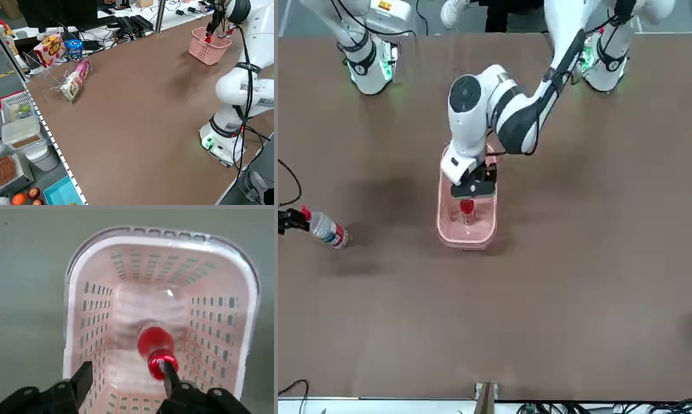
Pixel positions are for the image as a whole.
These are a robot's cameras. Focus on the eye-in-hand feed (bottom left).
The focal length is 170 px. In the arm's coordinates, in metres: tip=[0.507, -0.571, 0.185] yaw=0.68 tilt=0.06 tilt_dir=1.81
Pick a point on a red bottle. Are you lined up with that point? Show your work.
Red bottle: pixel (155, 345)
Going straight down, the gripper lands at: (133, 332)
Gap right in the picture ≈ 0.028 m
Gap up in the picture ≈ 0.015 m (measured parallel to the ground, though from here the point appears below the landing spot)
Picture right, in the arm's axes = (cos(yaw), sin(yaw)) = (cos(0.68), sin(0.68)) = (0.778, 0.629)
Picture up, in the arm's axes = (-sin(yaw), cos(yaw)) = (-0.629, 0.778)
Move = gap right × picture right + gap up × picture up = 0.028 × (0.778, 0.629) + 0.015 × (-0.629, 0.778) = (0.012, 0.029) m
Target = tip + move = (0.507, -0.571) + (0.012, 0.029) = (0.519, -0.542) m
Length of the move = √(0.012² + 0.029²) = 0.031 m
Lined up (within 0.02 m)? 0.031 ≥ 0.02, so no
